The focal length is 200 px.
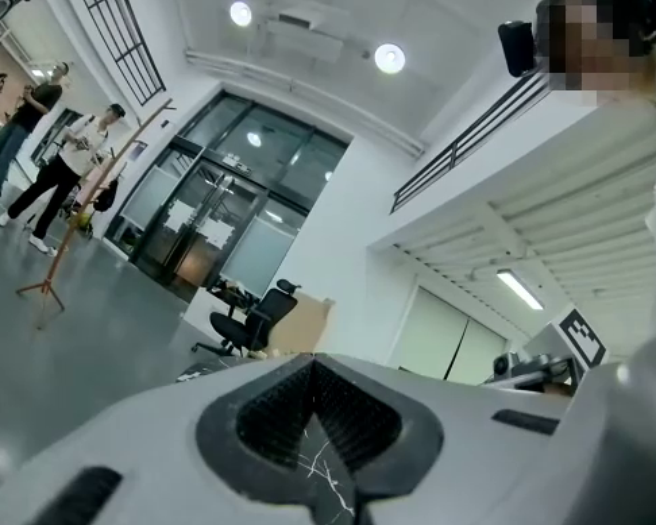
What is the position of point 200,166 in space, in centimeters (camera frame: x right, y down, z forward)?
(-258.6, -196.6, 346.0)

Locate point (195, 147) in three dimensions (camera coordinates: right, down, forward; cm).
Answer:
(-277.7, -243.2, 342.5)

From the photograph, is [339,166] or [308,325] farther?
[339,166]

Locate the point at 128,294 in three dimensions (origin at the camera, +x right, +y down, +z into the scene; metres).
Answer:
(-2.481, 0.437, 1.883)

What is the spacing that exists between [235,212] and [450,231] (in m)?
3.554

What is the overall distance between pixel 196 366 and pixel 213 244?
346.9 cm

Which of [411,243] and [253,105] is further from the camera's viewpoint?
[253,105]

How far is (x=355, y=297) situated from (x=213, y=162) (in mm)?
3813

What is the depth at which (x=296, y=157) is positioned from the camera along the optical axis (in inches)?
157.19

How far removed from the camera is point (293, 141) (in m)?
4.065

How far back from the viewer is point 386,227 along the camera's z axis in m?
3.158

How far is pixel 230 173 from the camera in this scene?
3.578 metres

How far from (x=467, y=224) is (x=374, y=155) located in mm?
2592

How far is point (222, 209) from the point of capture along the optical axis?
11.364 ft

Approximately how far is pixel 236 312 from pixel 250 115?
4.465 metres

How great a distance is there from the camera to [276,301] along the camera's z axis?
2223mm

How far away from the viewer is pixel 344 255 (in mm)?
3539

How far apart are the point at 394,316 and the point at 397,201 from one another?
2147mm

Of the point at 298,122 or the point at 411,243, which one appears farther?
the point at 298,122

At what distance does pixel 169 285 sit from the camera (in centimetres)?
306.7

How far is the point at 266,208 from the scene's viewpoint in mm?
3680
